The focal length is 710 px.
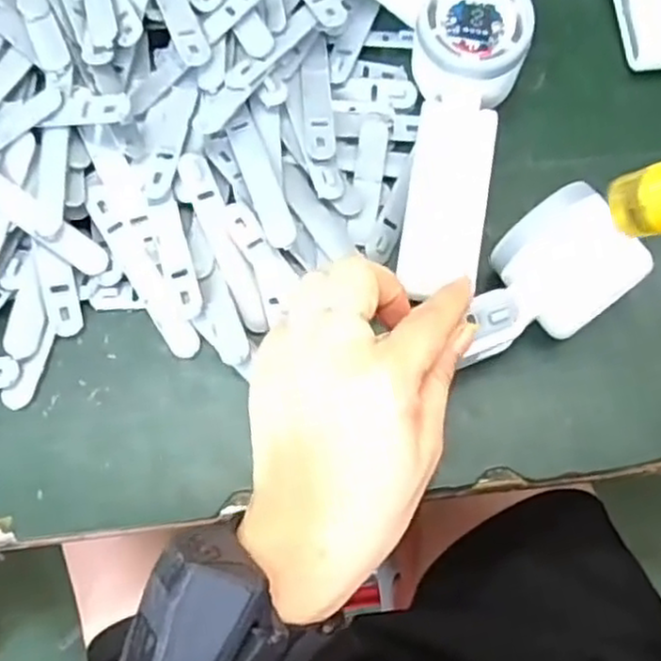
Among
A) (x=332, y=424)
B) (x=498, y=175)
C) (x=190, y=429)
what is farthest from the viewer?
(x=498, y=175)

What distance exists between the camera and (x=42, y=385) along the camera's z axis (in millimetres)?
356

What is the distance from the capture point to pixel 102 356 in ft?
1.183

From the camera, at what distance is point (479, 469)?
0.332 meters

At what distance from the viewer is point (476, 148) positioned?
0.360 meters

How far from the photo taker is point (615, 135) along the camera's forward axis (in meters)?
0.388

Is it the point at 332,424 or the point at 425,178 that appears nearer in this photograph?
the point at 332,424

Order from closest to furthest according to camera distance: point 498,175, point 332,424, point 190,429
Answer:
point 332,424 < point 190,429 < point 498,175

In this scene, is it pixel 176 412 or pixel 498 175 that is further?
pixel 498 175

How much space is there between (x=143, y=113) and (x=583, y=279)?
237 millimetres

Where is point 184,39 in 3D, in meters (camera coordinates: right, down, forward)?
(-0.073, -0.146, 0.367)

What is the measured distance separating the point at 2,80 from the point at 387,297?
0.237 metres

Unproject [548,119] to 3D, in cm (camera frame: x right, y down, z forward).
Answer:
(12.3, -11.8, 39.4)

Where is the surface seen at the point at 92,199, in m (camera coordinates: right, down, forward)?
(-0.117, -0.065, 0.365)

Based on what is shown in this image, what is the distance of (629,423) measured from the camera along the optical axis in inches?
13.86

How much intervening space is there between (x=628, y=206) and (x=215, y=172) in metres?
0.207

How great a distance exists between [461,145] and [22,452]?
261 millimetres

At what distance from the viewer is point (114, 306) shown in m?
0.366

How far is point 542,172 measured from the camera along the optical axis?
385 mm

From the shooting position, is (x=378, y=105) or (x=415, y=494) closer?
(x=415, y=494)

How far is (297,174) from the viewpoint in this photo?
0.371 m

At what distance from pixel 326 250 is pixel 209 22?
13.4 cm

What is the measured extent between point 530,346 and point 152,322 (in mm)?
189
